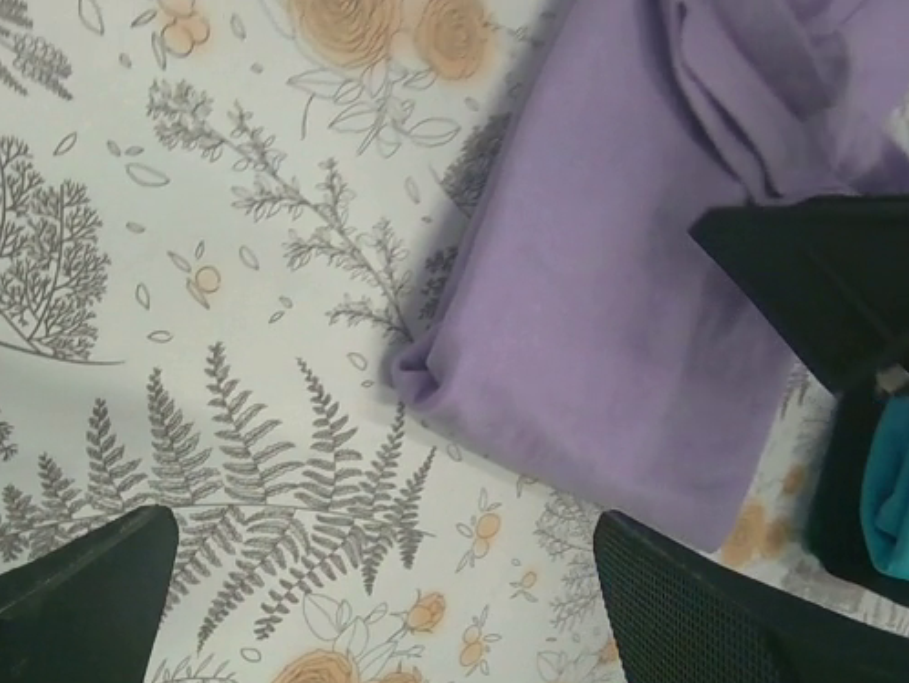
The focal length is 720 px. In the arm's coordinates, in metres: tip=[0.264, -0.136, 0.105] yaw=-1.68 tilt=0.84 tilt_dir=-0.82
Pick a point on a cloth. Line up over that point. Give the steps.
Cloth: pixel (592, 355)
Spot straight below the gripper: (210, 431)
Error right in the picture ≈ 0.148 m
Error up in the picture ≈ 0.013 m
Picture right, in the arm's axes = (cos(yaw), sin(yaw)) = (cos(-1.68), sin(-1.68)) = (-0.109, -0.994)
Picture up, in the arm's axes = (-sin(yaw), cos(yaw)) = (0.994, -0.109)
Move = error right × picture right + error up × picture up = 0.148 × (-0.109, -0.994) + 0.013 × (0.994, -0.109) = (-0.003, -0.149) m
Target = tip + move = (0.264, -0.136) + (-0.003, -0.149) = (0.261, -0.285) m
Distance to move = √((-0.003)² + (-0.149)²) = 0.149 m
Already lined up (within 0.02 m)? 0.149 ≥ 0.02, so no
